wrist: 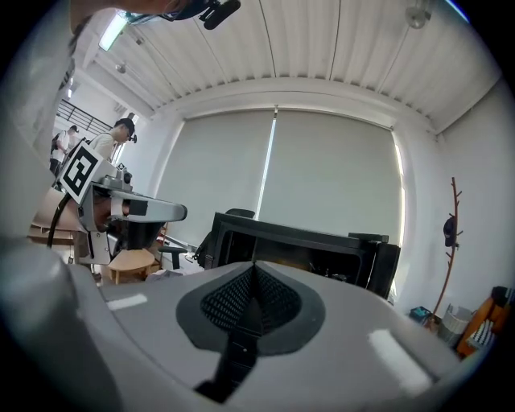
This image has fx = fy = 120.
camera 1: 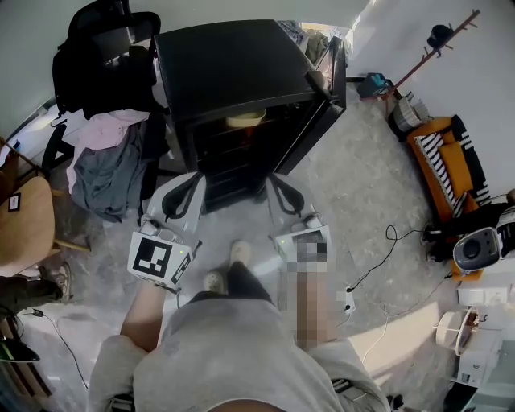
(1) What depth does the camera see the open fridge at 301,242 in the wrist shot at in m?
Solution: 0.22
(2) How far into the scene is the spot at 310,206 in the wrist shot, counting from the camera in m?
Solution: 1.17
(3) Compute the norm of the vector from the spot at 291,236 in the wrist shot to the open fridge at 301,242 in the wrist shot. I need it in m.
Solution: 0.02
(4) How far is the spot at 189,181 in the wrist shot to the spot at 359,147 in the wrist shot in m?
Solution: 2.20
